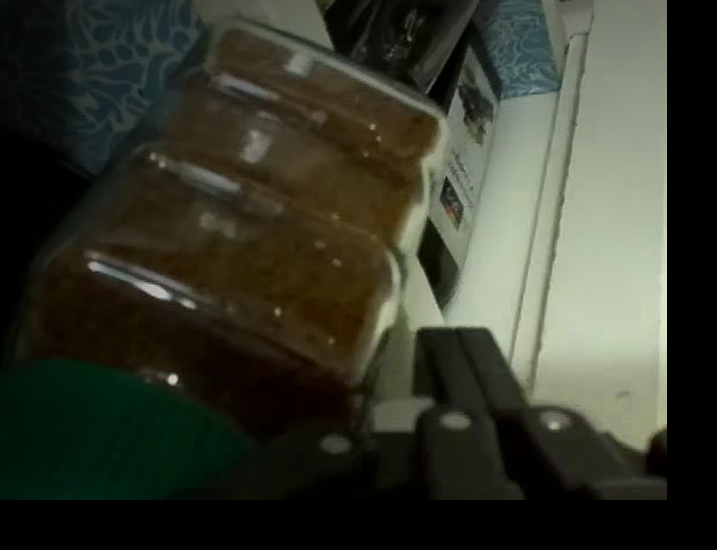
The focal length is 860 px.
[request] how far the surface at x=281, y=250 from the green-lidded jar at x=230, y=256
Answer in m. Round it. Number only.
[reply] 0.01
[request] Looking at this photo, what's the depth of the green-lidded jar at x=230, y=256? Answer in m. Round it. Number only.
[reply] 0.14
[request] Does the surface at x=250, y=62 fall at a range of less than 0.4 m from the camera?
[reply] yes
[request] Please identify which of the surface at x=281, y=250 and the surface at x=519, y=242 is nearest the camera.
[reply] surface at x=281, y=250
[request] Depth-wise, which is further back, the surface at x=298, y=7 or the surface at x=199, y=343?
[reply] surface at x=298, y=7
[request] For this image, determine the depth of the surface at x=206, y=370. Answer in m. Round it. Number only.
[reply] 0.13
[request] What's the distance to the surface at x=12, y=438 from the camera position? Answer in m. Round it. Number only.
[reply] 0.12
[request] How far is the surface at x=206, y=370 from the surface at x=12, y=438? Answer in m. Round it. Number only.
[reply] 0.03
